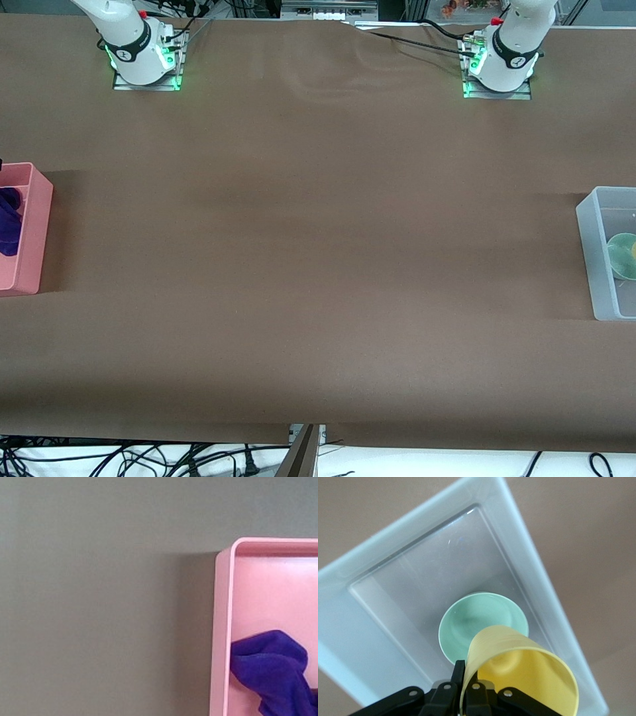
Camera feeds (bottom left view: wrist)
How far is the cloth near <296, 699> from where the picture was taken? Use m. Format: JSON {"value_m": 0.533}
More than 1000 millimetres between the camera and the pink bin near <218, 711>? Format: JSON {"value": false}
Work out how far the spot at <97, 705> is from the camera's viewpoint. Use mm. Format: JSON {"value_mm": 562}
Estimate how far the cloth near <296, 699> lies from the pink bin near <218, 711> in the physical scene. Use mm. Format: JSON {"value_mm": 97}
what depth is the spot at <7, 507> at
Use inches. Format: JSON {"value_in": 21.0}
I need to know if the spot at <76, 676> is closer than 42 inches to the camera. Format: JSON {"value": true}
